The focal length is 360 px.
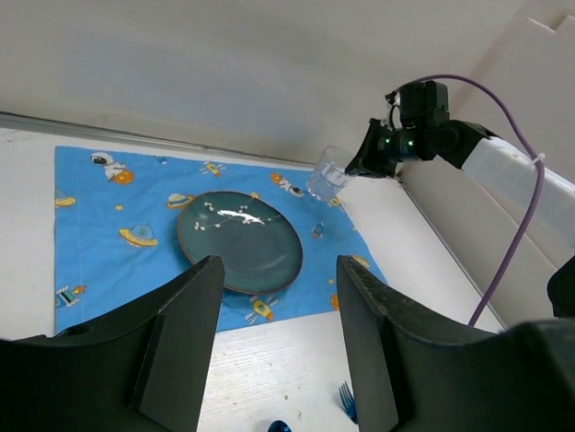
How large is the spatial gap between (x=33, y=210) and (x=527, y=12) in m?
1.042

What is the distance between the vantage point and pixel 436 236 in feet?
3.020

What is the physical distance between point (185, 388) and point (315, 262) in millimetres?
567

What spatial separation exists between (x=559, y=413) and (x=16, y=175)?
64.5 cm

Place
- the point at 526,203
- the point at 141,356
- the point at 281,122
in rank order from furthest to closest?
the point at 281,122, the point at 526,203, the point at 141,356

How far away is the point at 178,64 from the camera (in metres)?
0.633

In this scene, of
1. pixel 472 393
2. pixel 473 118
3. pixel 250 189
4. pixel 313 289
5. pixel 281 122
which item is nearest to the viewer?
pixel 472 393

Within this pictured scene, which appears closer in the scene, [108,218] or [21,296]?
[21,296]

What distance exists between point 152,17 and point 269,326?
508mm

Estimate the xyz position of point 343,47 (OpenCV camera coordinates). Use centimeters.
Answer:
(11.2, -33.5, 71.8)

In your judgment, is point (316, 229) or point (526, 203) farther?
point (316, 229)

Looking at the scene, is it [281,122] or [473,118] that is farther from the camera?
[473,118]

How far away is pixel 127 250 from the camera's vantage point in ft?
1.675

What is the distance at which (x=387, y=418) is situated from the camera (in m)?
0.074

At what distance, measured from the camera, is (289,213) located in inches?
28.37

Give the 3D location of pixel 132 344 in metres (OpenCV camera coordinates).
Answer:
(-0.028, 0.024, 0.066)

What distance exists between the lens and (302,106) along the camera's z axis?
0.789 metres

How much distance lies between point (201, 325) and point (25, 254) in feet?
1.465

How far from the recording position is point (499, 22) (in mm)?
805

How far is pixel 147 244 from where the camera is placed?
0.530 meters

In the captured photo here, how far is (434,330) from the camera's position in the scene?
0.231 feet

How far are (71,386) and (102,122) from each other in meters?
0.708

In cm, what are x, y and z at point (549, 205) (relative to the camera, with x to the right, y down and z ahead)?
(32.6, -1.3, 44.0)
